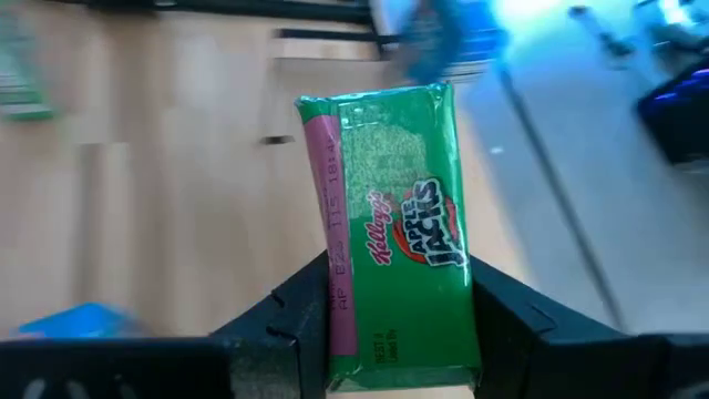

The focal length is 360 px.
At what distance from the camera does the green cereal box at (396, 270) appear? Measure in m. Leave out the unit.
0.08
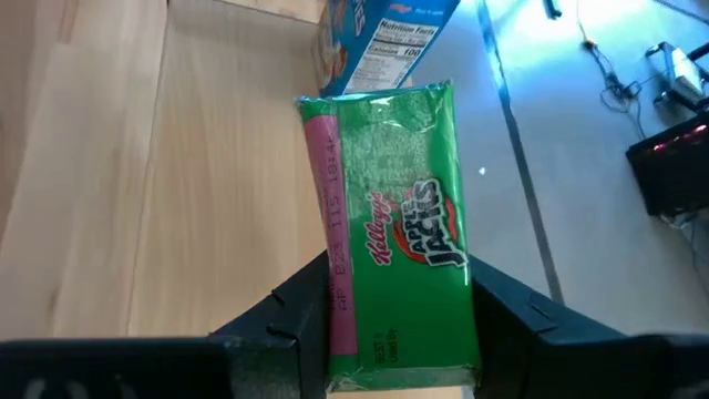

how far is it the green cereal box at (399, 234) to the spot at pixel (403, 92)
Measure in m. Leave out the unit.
0.03
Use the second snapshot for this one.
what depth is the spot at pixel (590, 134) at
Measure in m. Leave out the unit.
2.25
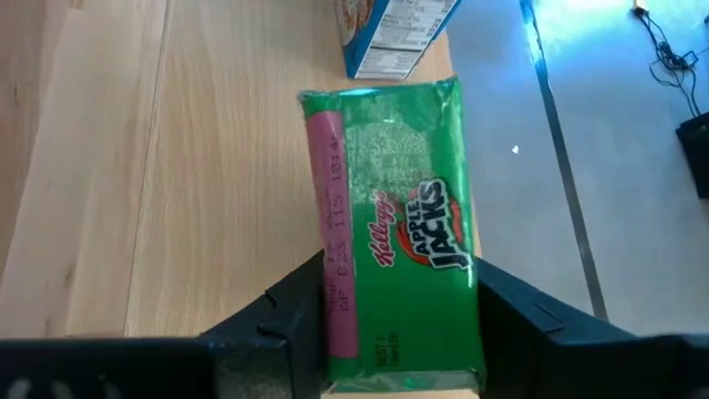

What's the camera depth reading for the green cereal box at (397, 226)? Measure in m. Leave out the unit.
0.08
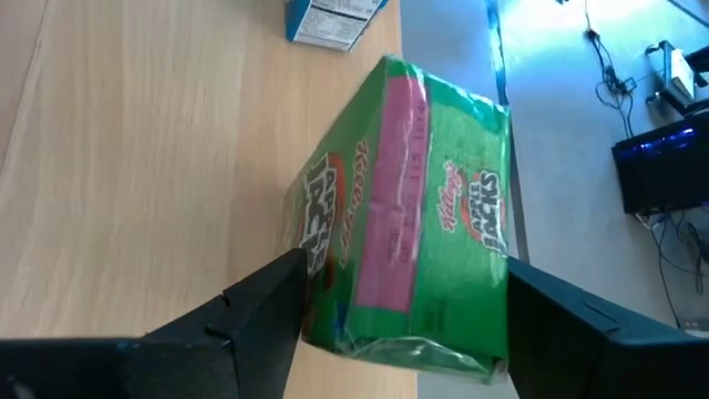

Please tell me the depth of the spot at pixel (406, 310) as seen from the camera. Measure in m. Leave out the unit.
0.07
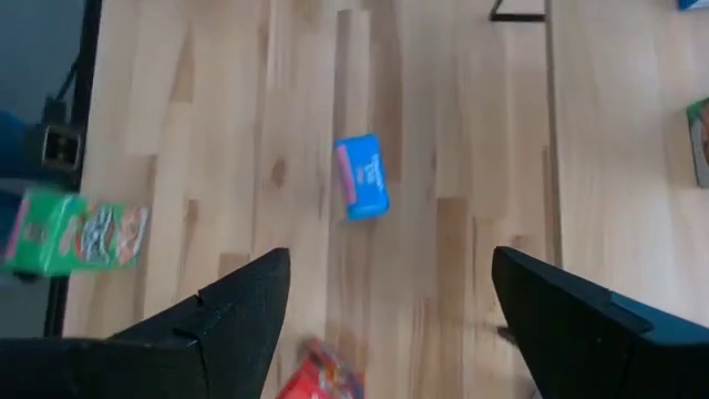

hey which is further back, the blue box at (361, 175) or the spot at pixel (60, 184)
spot at pixel (60, 184)
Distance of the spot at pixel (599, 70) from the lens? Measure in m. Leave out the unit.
0.31
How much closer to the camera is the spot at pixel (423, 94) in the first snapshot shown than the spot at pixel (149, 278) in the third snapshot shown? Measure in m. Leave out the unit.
0.08
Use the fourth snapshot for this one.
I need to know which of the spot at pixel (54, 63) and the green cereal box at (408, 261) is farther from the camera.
spot at pixel (54, 63)
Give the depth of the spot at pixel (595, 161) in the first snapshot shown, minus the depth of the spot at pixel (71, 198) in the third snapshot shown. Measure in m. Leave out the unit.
1.75
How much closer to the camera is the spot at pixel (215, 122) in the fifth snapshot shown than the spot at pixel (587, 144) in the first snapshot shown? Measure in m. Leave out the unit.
1.62
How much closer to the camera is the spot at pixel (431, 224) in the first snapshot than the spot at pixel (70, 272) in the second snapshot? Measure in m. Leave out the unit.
0.22
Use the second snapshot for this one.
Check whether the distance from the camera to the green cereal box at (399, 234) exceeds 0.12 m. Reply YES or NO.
NO
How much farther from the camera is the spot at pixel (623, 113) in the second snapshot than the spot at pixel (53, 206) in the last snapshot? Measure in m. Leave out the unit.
2.18
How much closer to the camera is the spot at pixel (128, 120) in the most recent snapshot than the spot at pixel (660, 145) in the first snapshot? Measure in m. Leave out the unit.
1.79
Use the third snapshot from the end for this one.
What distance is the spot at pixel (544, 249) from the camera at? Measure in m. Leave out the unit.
1.55
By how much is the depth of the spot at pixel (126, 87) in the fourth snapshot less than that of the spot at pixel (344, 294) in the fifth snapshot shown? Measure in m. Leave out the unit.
0.26
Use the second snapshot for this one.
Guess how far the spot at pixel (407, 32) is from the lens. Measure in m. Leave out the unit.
0.20
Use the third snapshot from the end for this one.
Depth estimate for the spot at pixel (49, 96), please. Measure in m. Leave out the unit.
0.31
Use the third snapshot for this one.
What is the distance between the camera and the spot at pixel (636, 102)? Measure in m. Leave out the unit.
2.08
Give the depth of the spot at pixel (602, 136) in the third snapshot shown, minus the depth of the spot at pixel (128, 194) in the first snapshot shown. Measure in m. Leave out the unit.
1.50
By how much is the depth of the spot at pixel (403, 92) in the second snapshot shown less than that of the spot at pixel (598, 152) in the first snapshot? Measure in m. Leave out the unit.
2.00
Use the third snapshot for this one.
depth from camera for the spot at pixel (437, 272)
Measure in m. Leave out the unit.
0.08
